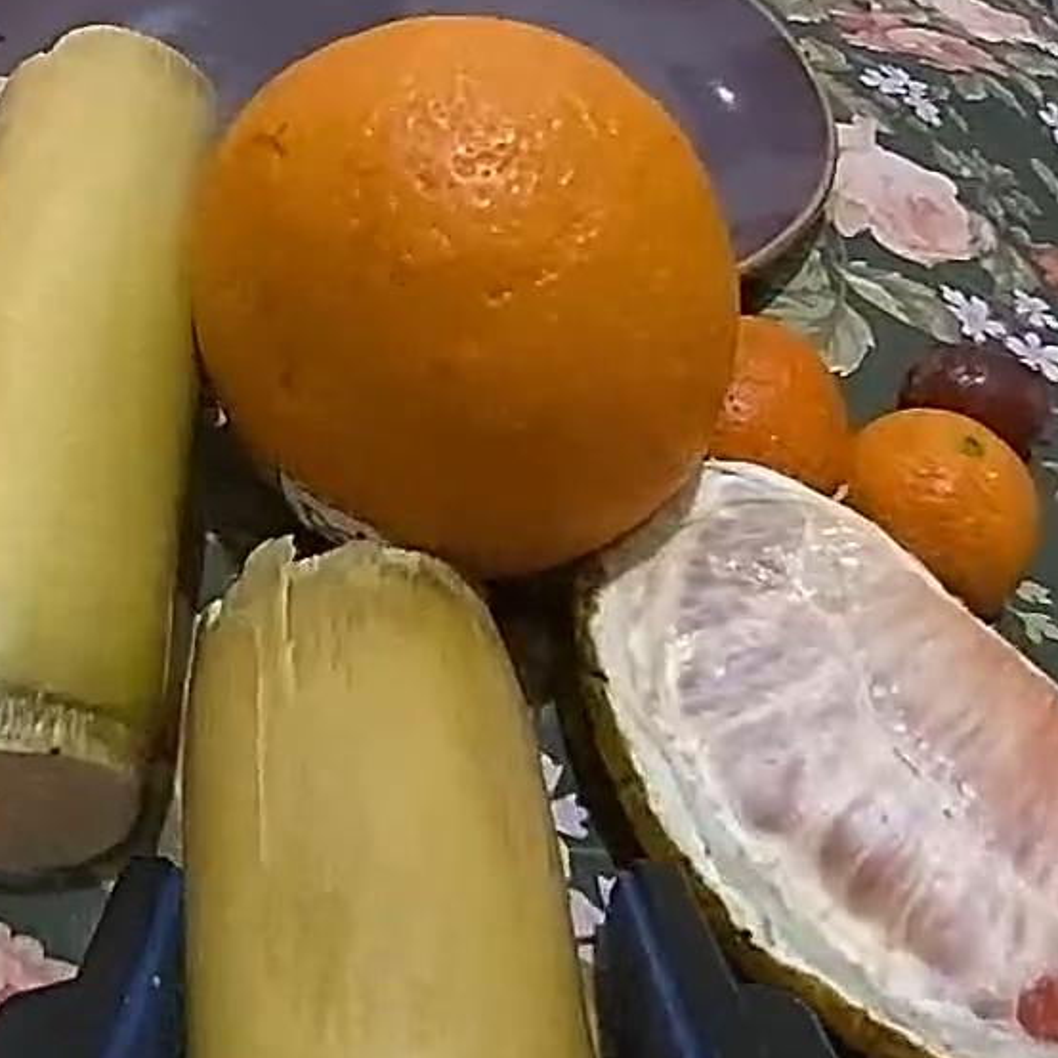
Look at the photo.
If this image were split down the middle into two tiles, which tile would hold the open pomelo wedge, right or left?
right
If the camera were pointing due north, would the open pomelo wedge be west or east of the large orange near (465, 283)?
east
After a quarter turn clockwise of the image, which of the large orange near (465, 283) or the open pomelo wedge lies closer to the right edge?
the large orange
